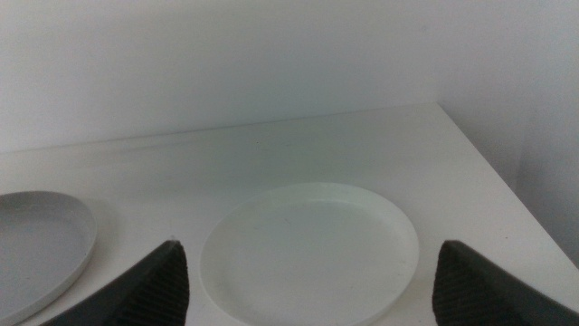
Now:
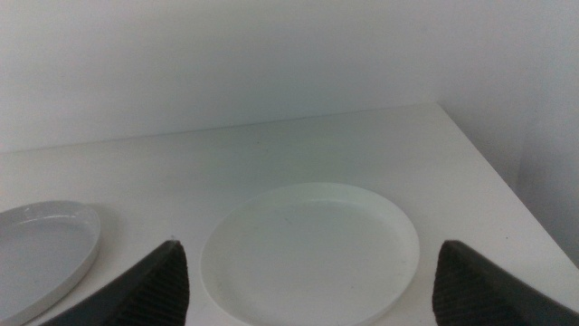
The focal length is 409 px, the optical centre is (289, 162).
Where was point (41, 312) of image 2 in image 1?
[38, 313]
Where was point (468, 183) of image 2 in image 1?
[467, 183]
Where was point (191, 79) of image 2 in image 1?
[190, 78]
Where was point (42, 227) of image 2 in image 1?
[40, 227]
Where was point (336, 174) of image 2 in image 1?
[335, 174]
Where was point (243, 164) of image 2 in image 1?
[242, 164]
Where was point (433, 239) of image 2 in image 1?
[433, 239]
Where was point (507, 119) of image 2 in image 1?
[507, 118]
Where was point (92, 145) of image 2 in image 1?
[91, 145]
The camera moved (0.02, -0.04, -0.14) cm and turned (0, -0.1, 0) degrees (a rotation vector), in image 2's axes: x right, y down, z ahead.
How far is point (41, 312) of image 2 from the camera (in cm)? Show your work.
Match in image 1: (38, 313)
Lens distortion: small
Corrected for the turn = (38, 313) rotated by (0, 0.1, 0) degrees = (39, 313)
Shift in x = 39 - 41 = -2 px, too small to triangulate
Estimated depth ≈ 34.1 cm
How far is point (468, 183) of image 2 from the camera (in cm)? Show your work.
Match in image 1: (467, 183)
Lens distortion: small
Corrected for the turn = (467, 183) rotated by (0, 0.1, 0) degrees = (468, 183)
Shift in x = 468 - 468 = 0 px, too small to triangulate
Estimated depth ≈ 43.6 cm
